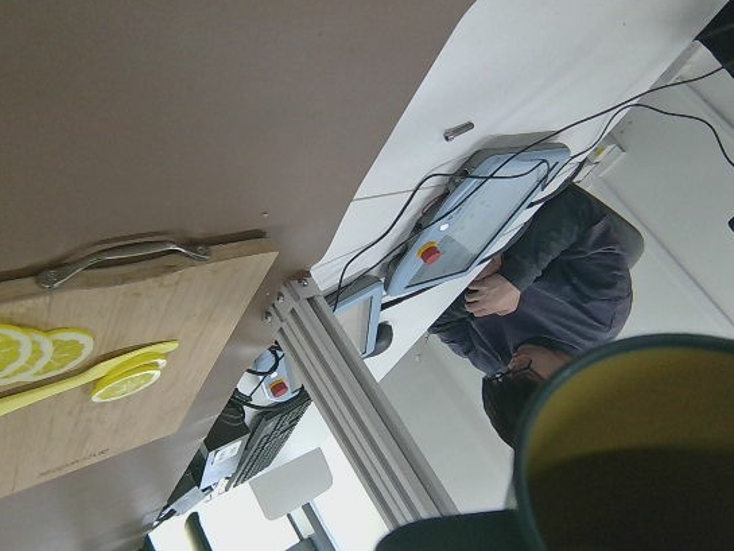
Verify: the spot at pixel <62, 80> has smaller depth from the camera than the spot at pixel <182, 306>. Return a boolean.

true

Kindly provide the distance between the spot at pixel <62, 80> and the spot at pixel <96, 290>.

155 mm

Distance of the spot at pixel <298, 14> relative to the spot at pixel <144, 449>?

583 mm

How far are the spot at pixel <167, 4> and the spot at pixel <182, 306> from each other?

248 mm

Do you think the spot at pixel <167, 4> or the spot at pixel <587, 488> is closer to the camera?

the spot at pixel <587, 488>

